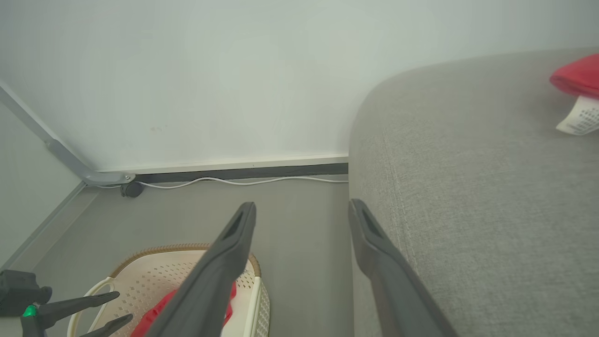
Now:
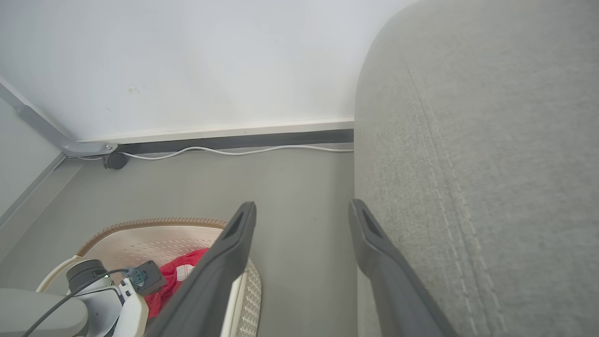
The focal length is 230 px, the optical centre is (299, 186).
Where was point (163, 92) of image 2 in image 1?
[182, 131]
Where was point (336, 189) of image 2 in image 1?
[334, 217]
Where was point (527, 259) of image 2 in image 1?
[433, 269]
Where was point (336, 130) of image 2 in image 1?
[333, 164]
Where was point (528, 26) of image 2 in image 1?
[458, 115]
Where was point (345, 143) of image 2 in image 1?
[341, 175]
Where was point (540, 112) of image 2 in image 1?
[451, 182]
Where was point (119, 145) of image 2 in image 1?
[136, 175]
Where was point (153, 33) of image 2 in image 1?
[178, 85]
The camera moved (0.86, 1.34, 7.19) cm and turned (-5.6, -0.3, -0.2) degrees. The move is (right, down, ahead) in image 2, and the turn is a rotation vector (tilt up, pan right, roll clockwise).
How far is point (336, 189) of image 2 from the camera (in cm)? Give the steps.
Same point in image 1: (334, 217)
Lens distortion: small
Corrected for the turn = (334, 217) rotated by (5.6, 0.3, 0.2) degrees = (335, 194)
Disparity in y = 194 - 189 = 5 px, too small to triangulate
Depth by eye ≈ 53.9 cm
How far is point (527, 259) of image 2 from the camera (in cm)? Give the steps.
Same point in image 1: (433, 269)
Lens distortion: too large to triangulate
Depth by eye ≈ 7.2 cm
